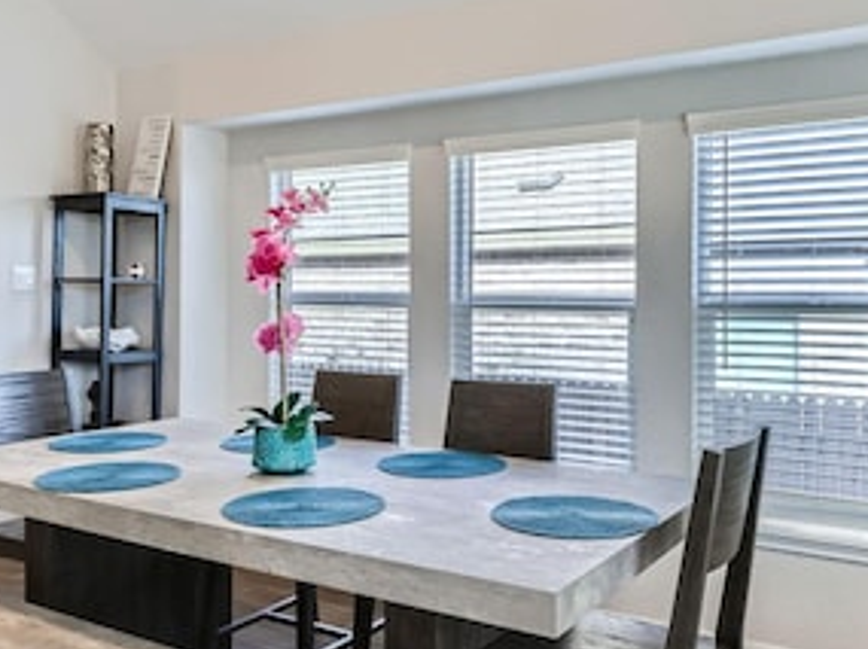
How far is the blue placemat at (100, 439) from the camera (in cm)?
292.8
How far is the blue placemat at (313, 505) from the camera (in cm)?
209.4
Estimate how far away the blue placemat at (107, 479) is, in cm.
237.5
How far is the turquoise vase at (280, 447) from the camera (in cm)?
245.9
